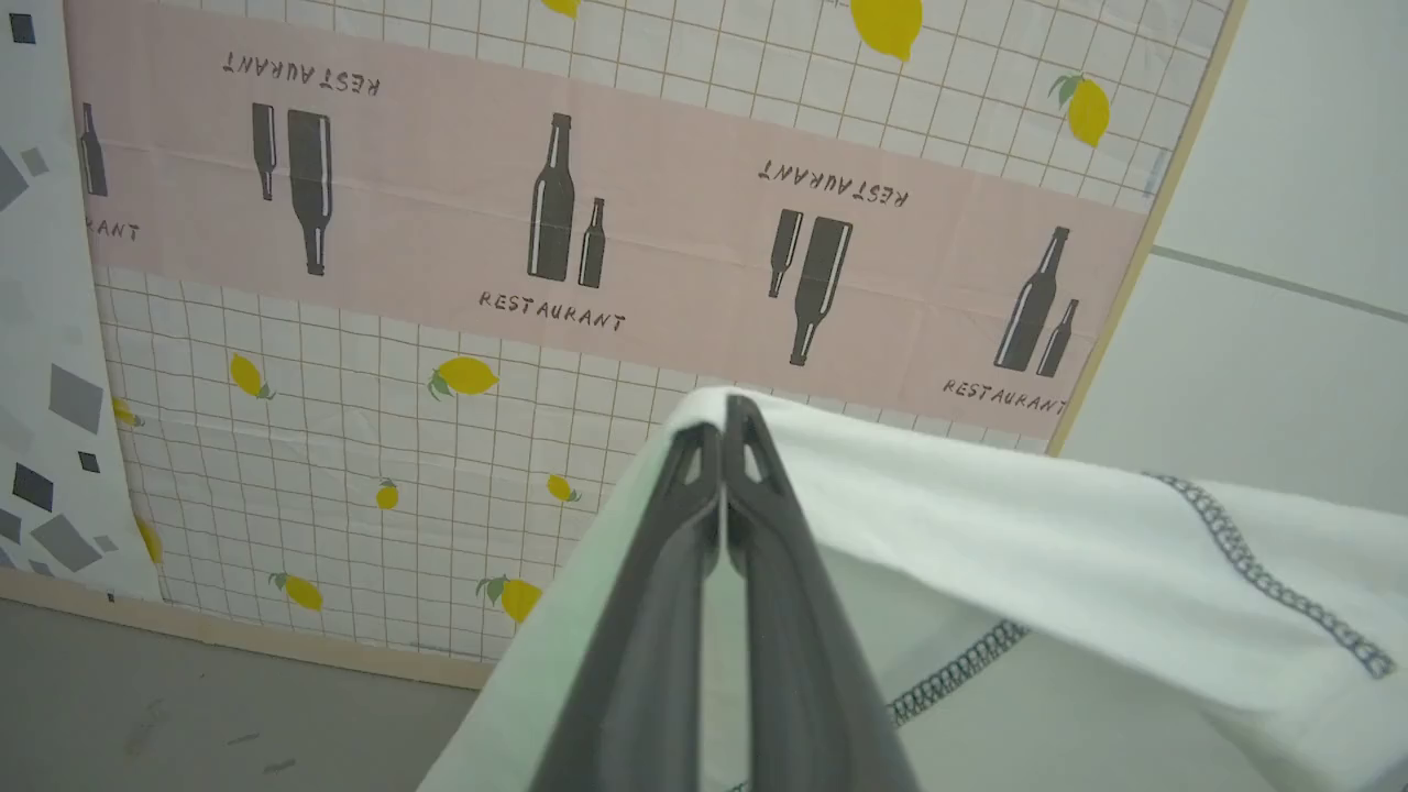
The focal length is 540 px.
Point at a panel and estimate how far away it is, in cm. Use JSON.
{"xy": [550, 221], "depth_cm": 62.9}
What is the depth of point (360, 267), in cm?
64.1
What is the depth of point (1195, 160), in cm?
78.4
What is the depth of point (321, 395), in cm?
69.6
